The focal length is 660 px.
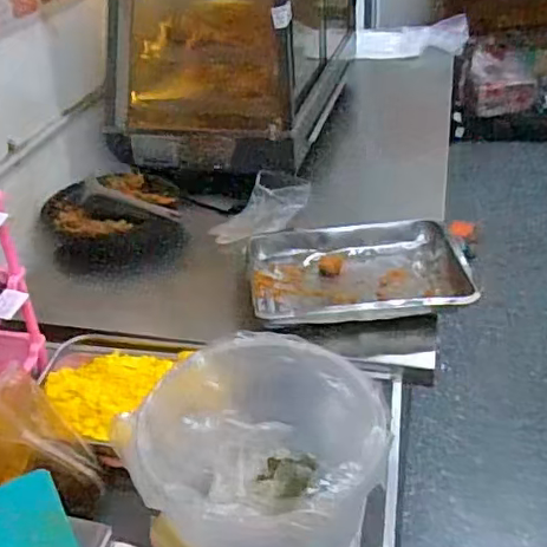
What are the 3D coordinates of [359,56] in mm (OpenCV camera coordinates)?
(302, -765, 2340)

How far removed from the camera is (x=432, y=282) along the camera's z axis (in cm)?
121.1

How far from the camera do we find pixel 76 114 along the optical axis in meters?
1.58

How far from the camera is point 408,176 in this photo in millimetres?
2441

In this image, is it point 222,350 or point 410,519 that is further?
point 410,519

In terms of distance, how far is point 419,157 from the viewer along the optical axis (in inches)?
93.40

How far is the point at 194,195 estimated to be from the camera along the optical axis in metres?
1.49

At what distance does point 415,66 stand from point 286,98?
0.99 meters

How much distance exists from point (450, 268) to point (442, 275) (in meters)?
0.02

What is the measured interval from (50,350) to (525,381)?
5.674 ft

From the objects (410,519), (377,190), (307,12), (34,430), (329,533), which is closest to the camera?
(329,533)

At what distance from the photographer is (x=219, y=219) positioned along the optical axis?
1.48 meters

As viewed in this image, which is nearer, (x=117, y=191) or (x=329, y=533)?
(x=329, y=533)

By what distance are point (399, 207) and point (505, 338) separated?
630 millimetres

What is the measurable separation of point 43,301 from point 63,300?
43 mm

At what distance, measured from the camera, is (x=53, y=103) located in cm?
149.2

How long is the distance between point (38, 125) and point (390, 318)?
86.0cm

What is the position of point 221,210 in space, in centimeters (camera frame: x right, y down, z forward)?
(-11.7, -14.0, 147.8)

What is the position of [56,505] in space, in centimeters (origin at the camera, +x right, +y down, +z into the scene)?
(-24.7, 26.3, 74.6)

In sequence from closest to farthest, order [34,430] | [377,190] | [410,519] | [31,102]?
1. [34,430]
2. [31,102]
3. [410,519]
4. [377,190]

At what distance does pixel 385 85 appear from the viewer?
7.691 feet

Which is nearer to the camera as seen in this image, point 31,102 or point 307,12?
point 31,102

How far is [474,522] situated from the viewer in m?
1.94
